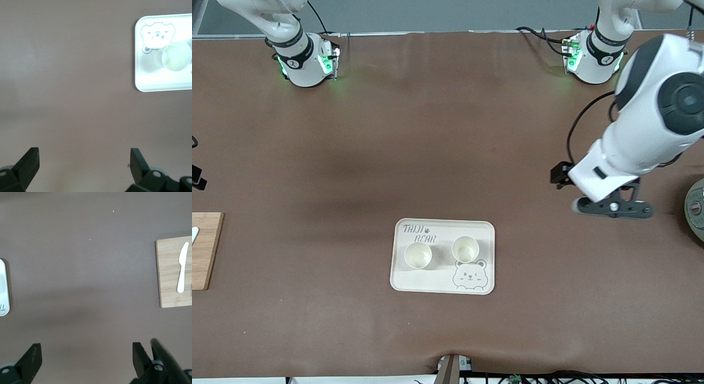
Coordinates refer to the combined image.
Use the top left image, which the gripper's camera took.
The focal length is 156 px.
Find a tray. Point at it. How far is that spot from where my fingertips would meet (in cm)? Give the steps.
Where the fingertips would meet: pixel (84, 156), depth ≈ 16.4 cm
Tray: pixel (141, 79), depth ≈ 49.0 cm
Ahead = object depth - fingertip depth = 49.0 - 16.4 = 32.6 cm
Right of the fingertips ≈ 15.9 cm
Down from the fingertips ≈ -11.9 cm
Straight-line distance = √(ahead² + right² + down²) = √(32.6² + 15.9² + (-11.9)²) = 38.2 cm
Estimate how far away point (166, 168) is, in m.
0.567
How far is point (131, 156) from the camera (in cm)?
14.4
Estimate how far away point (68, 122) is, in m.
0.528
